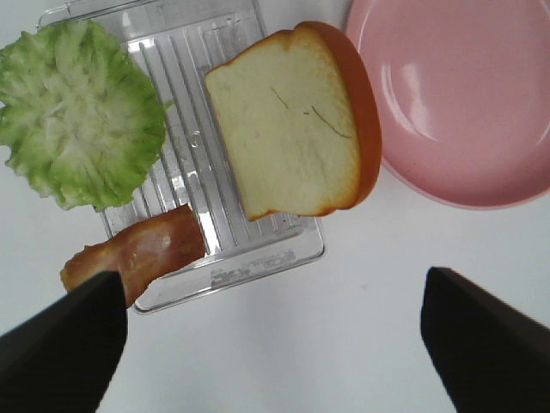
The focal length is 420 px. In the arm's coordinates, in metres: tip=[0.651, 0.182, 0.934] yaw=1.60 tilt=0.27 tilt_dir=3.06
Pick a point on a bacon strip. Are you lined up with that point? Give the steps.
Bacon strip: pixel (155, 247)
Going straight down, the gripper lands at: (260, 210)
Gap right in the image ≈ -0.074 m
Gap up in the image ≈ -0.032 m
Image right, in the arm's axes = (cos(yaw), sin(yaw)) = (cos(1.60), sin(1.60)) = (-0.029, 1.000)
Image up, in the arm's axes = (-sin(yaw), cos(yaw)) = (-1.000, -0.029)
Move = gap right × image right + gap up × image up = -0.074 × (-0.029, 1.000) + (-0.032) × (-1.000, -0.029) = (0.034, -0.073) m
Goal = tip + move = (0.651, 0.182) + (0.034, -0.073) = (0.685, 0.109) m
Length of the move = √(0.034² + (-0.073)²) = 0.081 m
Lined up (within 0.02 m)? 0.081 ≥ 0.02, so no
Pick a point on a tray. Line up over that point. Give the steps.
Tray: pixel (176, 39)
Going straight down, the gripper lands at: (260, 210)
Gap right in the image ≈ -0.062 m
Gap up in the image ≈ 0.119 m
Image right, in the arm's axes = (cos(yaw), sin(yaw)) = (cos(1.60), sin(1.60)) = (-0.029, 1.000)
Image up, in the arm's axes = (-sin(yaw), cos(yaw)) = (-1.000, -0.029)
Move = gap right × image right + gap up × image up = -0.062 × (-0.029, 1.000) + 0.119 × (-1.000, -0.029) = (-0.117, -0.065) m
Goal = tip + move = (0.651, 0.182) + (-0.117, -0.065) = (0.534, 0.117) m
Length of the move = √((-0.117)² + (-0.065)²) = 0.134 m
Lined up to begin with (within 0.02 m)? 0.134 ≥ 0.02, so no
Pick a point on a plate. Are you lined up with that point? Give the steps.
Plate: pixel (459, 68)
Going straight down, the gripper lands at: (260, 210)
Gap right in the image ≈ 0.150 m
Gap up in the image ≈ 0.104 m
Image right, in the arm's axes = (cos(yaw), sin(yaw)) = (cos(1.60), sin(1.60)) = (-0.029, 1.000)
Image up, in the arm's axes = (-sin(yaw), cos(yaw)) = (-1.000, -0.029)
Move = gap right × image right + gap up × image up = 0.150 × (-0.029, 1.000) + 0.104 × (-1.000, -0.029) = (-0.108, 0.147) m
Goal = tip + move = (0.651, 0.182) + (-0.108, 0.147) = (0.543, 0.329) m
Length of the move = √((-0.108)² + 0.147²) = 0.182 m
Lined up (within 0.02 m)? 0.182 ≥ 0.02, so no
